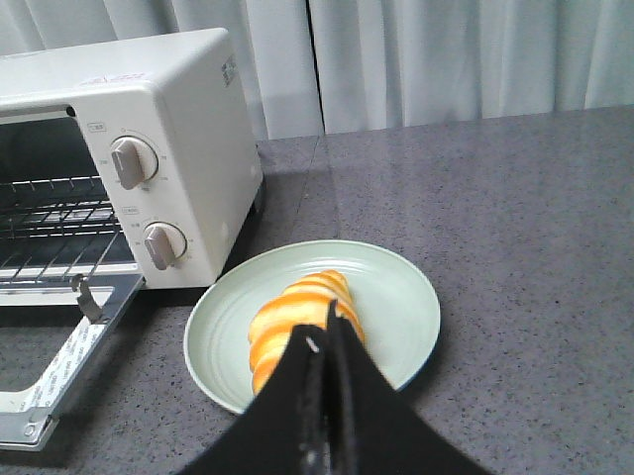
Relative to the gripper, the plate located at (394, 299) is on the right.
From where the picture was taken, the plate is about 40.5cm away.
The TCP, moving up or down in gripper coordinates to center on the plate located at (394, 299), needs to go 12.8cm down.
